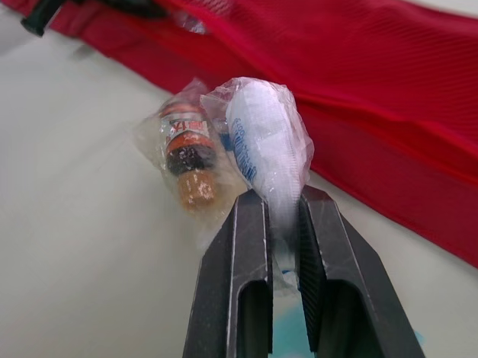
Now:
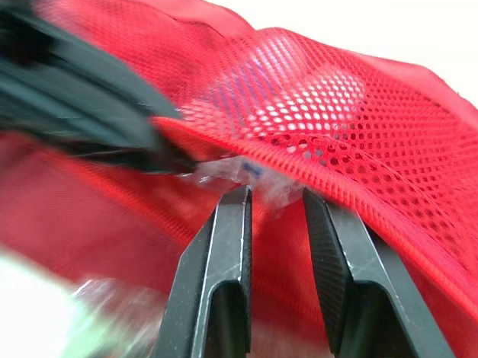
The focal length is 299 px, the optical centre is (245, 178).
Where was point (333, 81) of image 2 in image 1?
out of view
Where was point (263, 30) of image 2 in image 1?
out of view
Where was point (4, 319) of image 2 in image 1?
[103, 120]
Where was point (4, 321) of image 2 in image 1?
[104, 120]
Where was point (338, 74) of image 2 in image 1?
out of view
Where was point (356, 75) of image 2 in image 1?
out of view
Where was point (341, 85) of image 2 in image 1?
out of view
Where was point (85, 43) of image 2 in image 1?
out of view
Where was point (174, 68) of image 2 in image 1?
out of view
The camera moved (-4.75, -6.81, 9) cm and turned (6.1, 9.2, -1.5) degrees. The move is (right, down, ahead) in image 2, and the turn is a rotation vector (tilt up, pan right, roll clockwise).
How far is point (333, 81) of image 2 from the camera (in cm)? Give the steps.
Same point in image 1: out of view, so can't triangulate
Depth ≈ 12.0 cm
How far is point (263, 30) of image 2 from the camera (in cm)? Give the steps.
Same point in image 1: out of view, so can't triangulate
Depth ≈ 13.4 cm
